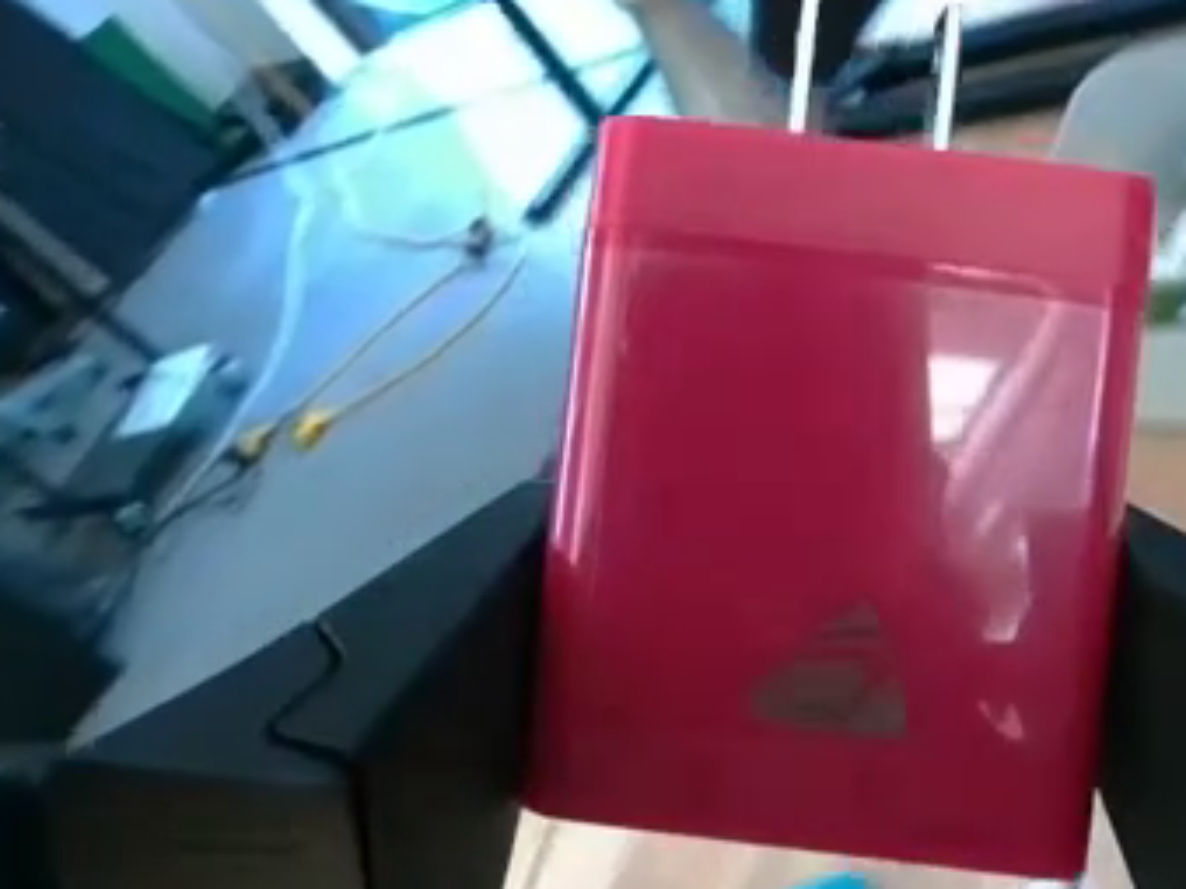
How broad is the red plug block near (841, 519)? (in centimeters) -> Close to 4.4 centimeters.
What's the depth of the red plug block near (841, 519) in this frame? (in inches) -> 3.5 inches.
